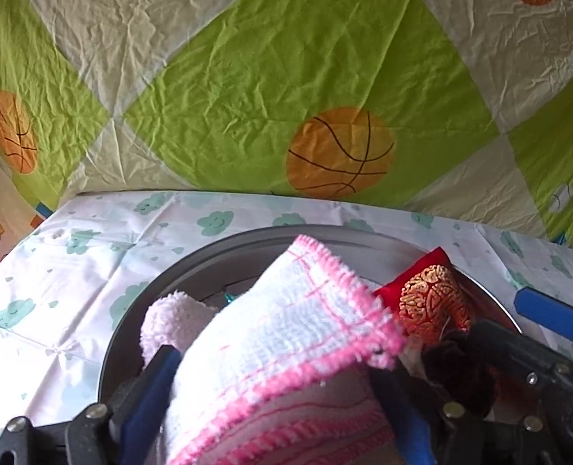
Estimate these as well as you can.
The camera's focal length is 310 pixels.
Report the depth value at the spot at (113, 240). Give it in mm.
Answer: 332 mm
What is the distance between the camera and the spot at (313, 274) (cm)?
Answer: 9 cm
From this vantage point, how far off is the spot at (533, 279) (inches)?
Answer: 13 in
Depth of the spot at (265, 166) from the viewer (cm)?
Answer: 41 cm
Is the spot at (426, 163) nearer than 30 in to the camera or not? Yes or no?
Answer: Yes
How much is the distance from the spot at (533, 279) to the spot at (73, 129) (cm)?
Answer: 71 cm
